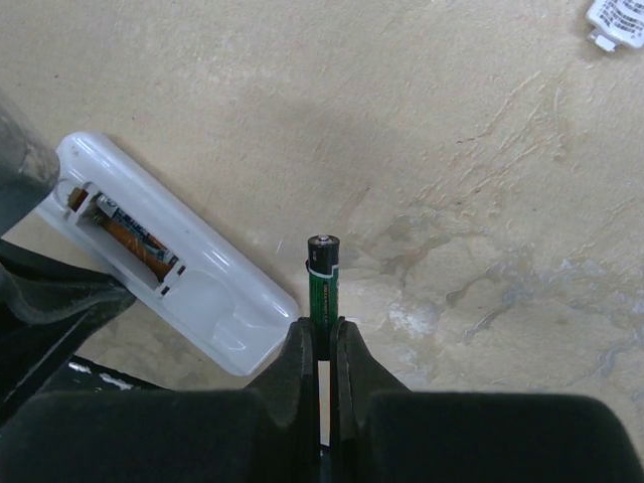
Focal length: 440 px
The camera is separated from the spot at pixel <579, 69> by 17.0 centimeters.
A string stretched from the spot at pixel <512, 56> to the spot at pixel <267, 298> would measure 14.3 centimeters.
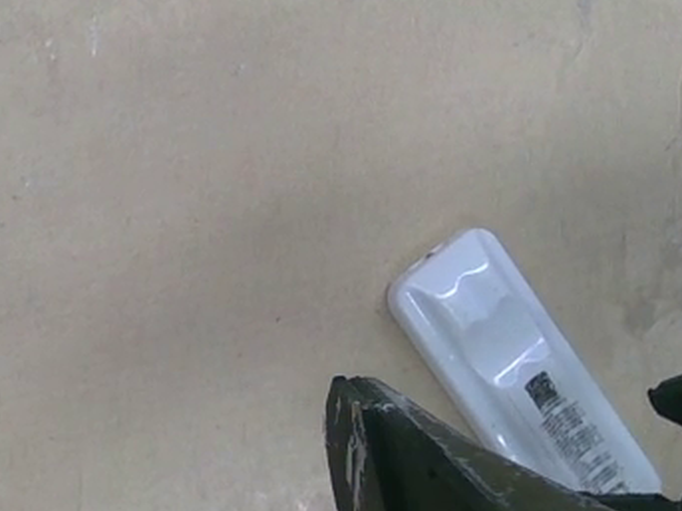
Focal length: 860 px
The camera is separated from the spot at pixel <599, 392> by 35.6 centimeters.
A string stretched from the spot at pixel <657, 356> to the spot at pixel <490, 177> would measure 10.3 centimeters.
